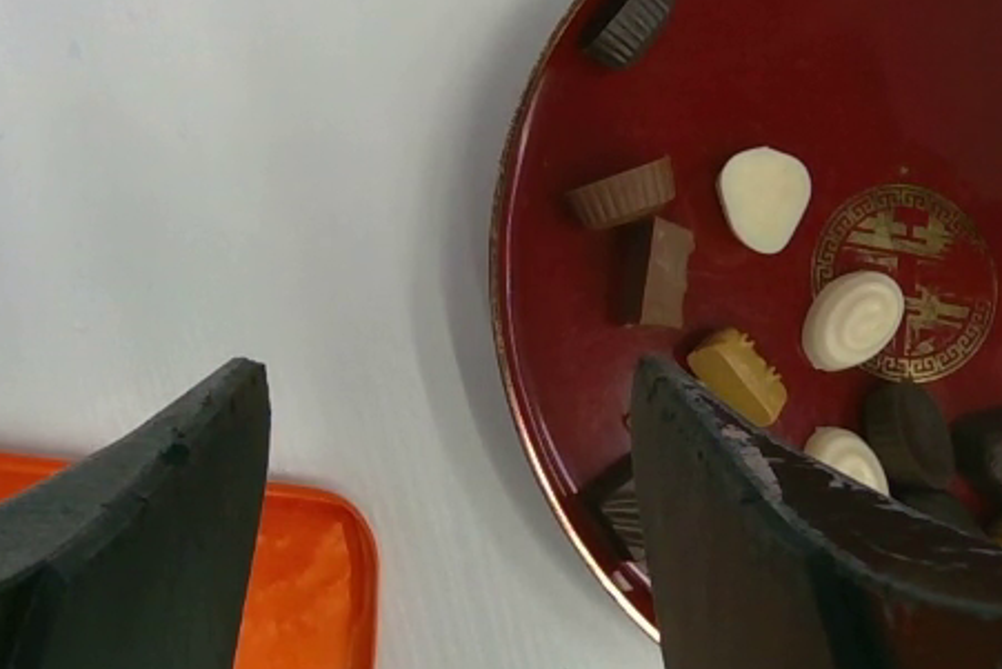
Query: When adding a border on one side to centre the round tan emblem, which side is left without a border, left or right?
(A) left
(B) right
Result: A
Query: Facing the lens head-on, would the round tan emblem be off to your left or right?
(A) right
(B) left
Result: B
Query: In a 1x2 grid whose cells are indexed by decreasing x, which cell contains the red plate located at (938, 32), column 1 or column 0?
(A) column 1
(B) column 0
Result: B
